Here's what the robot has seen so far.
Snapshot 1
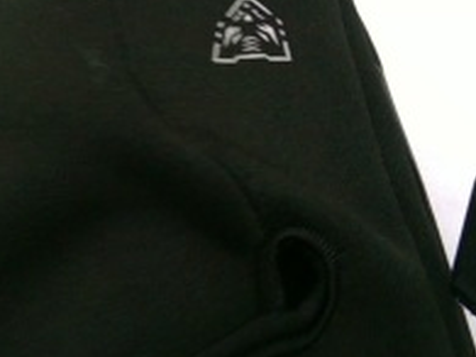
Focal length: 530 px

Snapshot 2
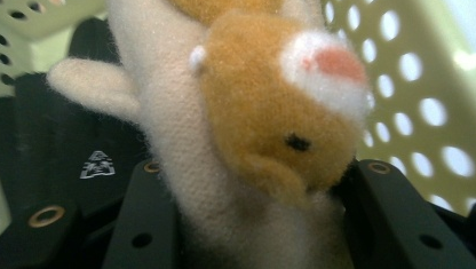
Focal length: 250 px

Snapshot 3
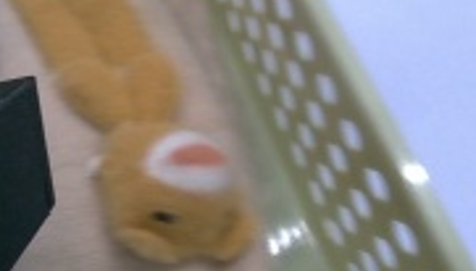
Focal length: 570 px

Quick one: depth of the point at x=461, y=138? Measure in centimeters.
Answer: 22.9 cm.
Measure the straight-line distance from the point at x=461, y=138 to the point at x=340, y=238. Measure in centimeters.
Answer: 8.1 cm.
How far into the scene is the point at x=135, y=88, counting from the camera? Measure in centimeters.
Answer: 20.8 cm.
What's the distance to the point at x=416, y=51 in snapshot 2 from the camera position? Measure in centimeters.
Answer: 7.3 cm.
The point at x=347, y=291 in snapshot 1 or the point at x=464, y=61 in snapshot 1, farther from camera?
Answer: The point at x=464, y=61 in snapshot 1.
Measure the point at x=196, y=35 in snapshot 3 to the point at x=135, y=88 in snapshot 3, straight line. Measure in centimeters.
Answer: 4.6 cm.
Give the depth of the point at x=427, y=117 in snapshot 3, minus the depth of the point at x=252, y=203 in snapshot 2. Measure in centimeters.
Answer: 17.0 cm.
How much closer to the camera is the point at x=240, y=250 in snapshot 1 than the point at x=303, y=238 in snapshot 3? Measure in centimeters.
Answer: 11.5 cm.
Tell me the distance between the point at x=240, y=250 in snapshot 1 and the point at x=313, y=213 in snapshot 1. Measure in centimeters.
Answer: 1.5 cm.
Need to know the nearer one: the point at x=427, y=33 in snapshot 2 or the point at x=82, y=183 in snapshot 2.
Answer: The point at x=427, y=33 in snapshot 2.
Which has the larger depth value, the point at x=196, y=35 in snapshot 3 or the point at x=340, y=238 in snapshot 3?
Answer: The point at x=196, y=35 in snapshot 3.
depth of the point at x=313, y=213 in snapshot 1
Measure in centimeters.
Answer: 9.8 cm.
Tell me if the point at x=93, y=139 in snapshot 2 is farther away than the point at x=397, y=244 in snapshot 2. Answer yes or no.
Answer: Yes.
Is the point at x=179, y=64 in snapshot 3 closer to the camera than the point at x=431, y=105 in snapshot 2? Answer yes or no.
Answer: No.
